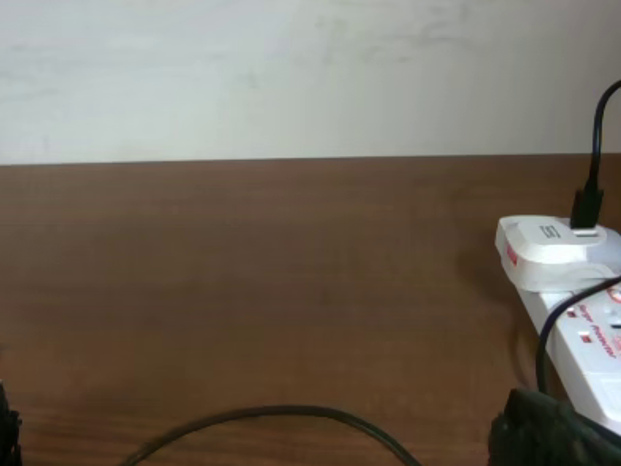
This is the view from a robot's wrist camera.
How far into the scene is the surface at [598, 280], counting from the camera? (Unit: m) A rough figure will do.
The distance between the lens and the surface at [598, 280] is 0.36 m.
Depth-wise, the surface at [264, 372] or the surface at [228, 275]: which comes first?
In the comparison between the surface at [264, 372] and the surface at [228, 275], the closer to the camera is the surface at [264, 372].
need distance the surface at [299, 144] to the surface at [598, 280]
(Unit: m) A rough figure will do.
As the crow flies, the surface at [299, 144] to the surface at [598, 280] is 0.36 m.
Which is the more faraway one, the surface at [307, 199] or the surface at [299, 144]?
Of the surface at [307, 199] and the surface at [299, 144], the more remote from the camera is the surface at [299, 144].
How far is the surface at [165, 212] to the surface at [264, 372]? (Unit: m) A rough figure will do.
distance from the surface at [165, 212] to the surface at [264, 372] is roughly 0.25 m
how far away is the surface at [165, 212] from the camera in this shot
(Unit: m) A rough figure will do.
As far as I can tell, the surface at [165, 212] is 0.52 m from the camera.
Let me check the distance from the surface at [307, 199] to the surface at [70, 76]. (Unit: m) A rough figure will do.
Between the surface at [307, 199] and the surface at [70, 76], the distance is 0.32 m.
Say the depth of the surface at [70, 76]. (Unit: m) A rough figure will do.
Relative to the camera, the surface at [70, 76] sits at a depth of 0.58 m.
